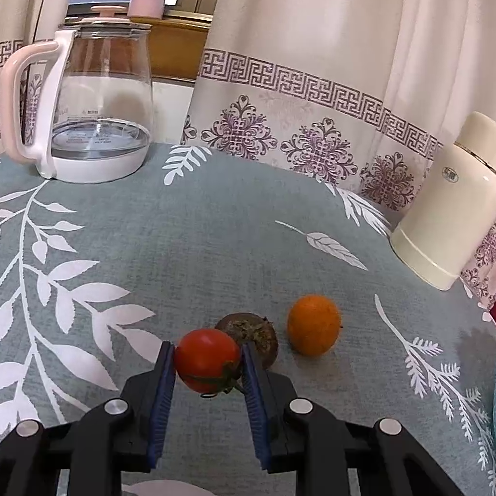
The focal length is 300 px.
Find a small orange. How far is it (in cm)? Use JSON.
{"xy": [314, 326], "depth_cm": 17.4}
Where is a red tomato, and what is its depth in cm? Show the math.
Location: (210, 354)
Edge pixels: (188, 386), (222, 331)
Apparent span = √((222 - 188)² + (386 - 331)²) = 65 px
True span ≈ 2.6 cm
Depth = focal length · true span / apparent span = 300 · 2.6 / 65 = 12.0 cm
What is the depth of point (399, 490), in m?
0.042
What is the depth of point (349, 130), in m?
0.430
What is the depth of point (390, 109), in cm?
40.8
